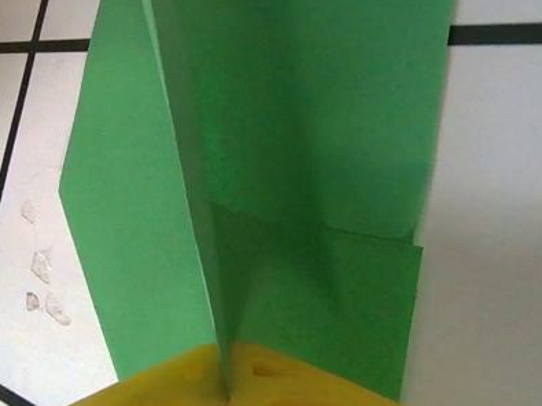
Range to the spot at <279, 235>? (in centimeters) Estimated at 11.1 cm.
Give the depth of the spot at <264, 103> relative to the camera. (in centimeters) Looks like 11.6 cm.
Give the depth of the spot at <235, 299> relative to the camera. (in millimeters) It's roughly 112 mm from the lens.
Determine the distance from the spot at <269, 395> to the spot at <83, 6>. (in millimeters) 127 mm
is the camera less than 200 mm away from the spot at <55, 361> yes
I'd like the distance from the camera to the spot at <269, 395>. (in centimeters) Somewhere near 7.3 cm.
